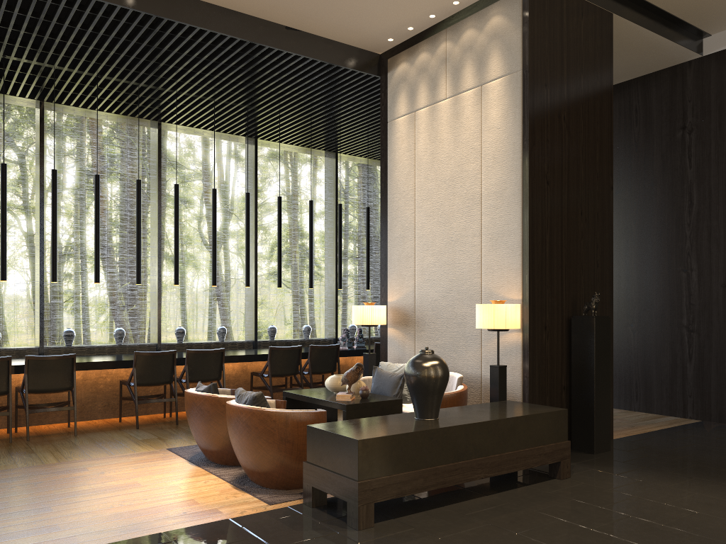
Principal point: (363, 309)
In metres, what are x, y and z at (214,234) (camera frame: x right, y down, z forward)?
(-1.92, -0.97, 8.10)

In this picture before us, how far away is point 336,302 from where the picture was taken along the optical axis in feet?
34.8

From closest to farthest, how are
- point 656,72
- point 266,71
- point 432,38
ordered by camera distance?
point 432,38 < point 266,71 < point 656,72

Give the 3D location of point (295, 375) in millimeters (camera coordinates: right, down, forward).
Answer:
(-872, 858, 8080)

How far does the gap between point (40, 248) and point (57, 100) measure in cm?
193

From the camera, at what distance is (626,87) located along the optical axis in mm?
7959

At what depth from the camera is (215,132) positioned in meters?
9.36

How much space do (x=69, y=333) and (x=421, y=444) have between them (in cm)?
612

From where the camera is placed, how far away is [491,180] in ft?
19.0

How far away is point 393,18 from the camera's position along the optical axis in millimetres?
6258

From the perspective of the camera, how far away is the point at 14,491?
439 cm

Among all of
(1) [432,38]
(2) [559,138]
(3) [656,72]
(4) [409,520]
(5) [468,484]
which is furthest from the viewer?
(3) [656,72]

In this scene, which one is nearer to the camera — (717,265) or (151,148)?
(717,265)

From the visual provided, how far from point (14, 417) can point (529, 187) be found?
228 inches

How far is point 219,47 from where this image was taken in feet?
22.7

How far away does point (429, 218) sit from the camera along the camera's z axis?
6486 mm

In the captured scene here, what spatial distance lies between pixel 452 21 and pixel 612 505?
4708 mm

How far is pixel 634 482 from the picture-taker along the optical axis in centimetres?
459

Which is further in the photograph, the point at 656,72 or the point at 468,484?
the point at 656,72

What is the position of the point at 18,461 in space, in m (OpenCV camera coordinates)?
(-2.89, 1.28, 5.25)

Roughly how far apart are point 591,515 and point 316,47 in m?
5.26

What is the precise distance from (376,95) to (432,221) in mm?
2258

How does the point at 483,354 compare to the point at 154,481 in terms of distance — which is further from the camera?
the point at 483,354
